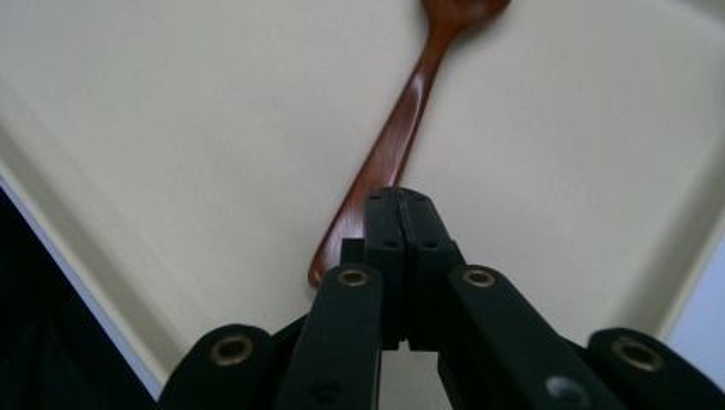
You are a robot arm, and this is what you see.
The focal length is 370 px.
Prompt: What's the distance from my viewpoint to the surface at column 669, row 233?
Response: Maybe 122 millimeters.

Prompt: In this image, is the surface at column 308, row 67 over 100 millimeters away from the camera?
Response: Yep

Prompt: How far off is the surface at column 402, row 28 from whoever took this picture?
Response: It's roughly 163 millimeters from the lens.

